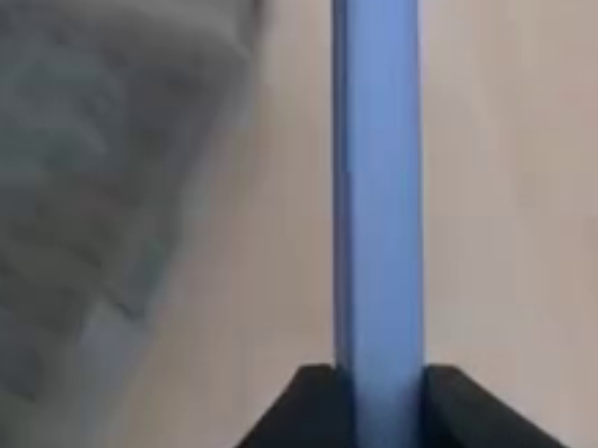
point 525,277/point 255,443 farther from lens	point 525,277
3D distance between point 525,277 and point 88,400	106mm
point 533,323 z distance from camera	206mm
real distance point 255,443 to point 181,173	149mm
viewer distance to point 181,173	224mm
measured distance point 533,323 to point 383,310	114mm
